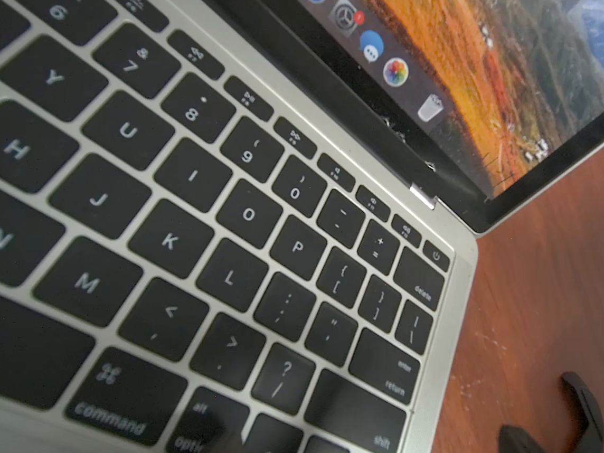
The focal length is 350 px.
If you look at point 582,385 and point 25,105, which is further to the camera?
point 582,385

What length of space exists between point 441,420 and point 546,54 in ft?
0.46

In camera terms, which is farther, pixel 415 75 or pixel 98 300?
pixel 415 75

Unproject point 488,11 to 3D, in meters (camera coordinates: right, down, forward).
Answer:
(0.064, -0.069, 0.114)

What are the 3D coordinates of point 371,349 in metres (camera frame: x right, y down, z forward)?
(0.027, 0.044, 0.131)

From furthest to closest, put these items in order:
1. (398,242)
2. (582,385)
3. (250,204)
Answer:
(582,385) → (398,242) → (250,204)

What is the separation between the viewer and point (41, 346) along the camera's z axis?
0.10 m

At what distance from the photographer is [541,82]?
0.390 ft

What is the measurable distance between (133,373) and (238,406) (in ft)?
0.10

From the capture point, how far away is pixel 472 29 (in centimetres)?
11.8

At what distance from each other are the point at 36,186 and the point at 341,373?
9.9 cm

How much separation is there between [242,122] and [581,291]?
23.3 cm

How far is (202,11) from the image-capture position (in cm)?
13.3

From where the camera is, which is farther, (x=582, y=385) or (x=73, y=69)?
(x=582, y=385)

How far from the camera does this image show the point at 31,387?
0.09 m

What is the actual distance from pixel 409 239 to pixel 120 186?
0.10 metres

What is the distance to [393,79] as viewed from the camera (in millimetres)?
136

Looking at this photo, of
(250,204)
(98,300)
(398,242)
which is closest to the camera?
(98,300)

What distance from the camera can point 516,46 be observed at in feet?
0.38

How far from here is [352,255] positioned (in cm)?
13.7

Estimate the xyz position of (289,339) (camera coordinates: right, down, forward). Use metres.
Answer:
(-0.003, 0.035, 0.119)

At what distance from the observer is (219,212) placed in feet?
0.39

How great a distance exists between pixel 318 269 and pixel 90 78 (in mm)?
84
